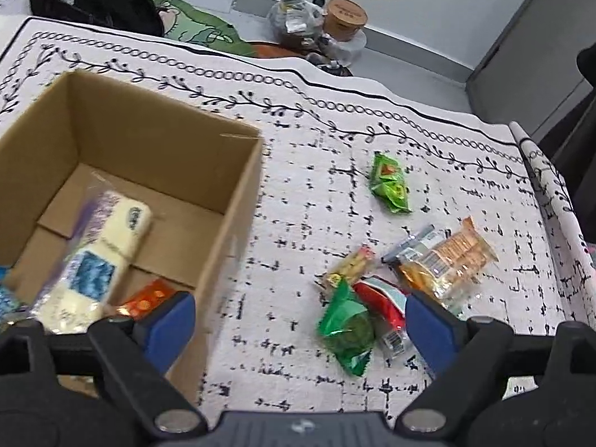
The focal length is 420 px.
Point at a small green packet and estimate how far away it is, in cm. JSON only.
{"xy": [344, 329], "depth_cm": 27.0}
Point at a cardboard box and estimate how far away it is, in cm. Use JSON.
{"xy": [193, 163], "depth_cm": 28.9}
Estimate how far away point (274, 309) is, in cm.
30.0
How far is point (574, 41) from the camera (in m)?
0.958
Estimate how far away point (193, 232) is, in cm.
30.7
